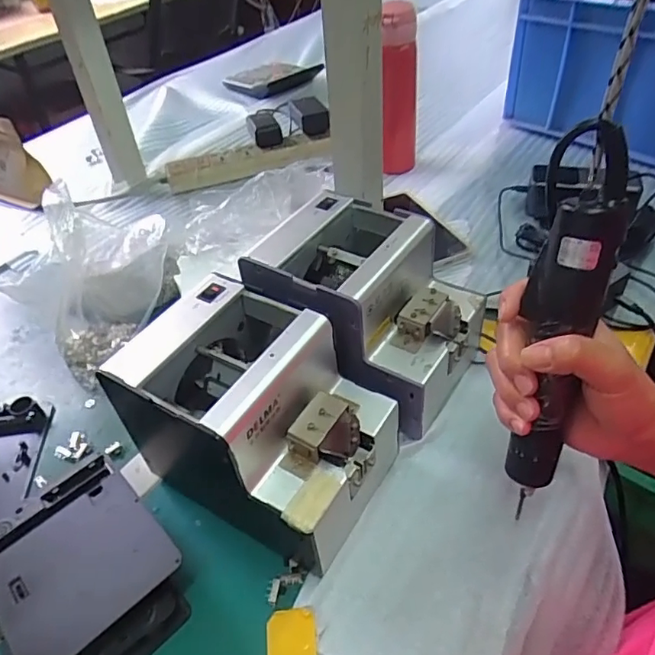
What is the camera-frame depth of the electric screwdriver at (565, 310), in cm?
34.0
